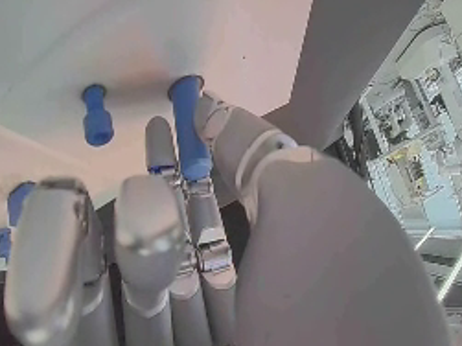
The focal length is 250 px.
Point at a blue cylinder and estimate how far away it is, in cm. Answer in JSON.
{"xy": [98, 120], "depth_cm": 9.1}
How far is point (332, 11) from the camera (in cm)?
14.2
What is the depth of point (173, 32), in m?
0.098
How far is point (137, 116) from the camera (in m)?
0.134
